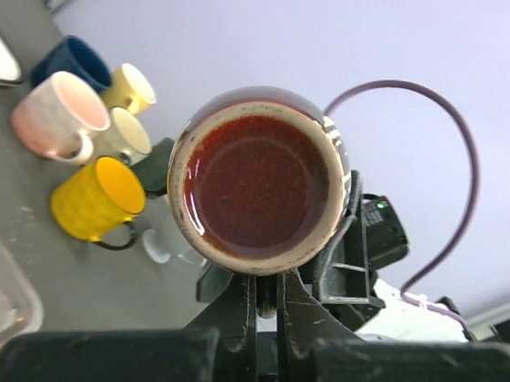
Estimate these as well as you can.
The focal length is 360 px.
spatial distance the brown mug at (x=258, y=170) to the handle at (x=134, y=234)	520 mm
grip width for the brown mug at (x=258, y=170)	46 mm
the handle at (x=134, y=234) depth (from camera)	570 mm
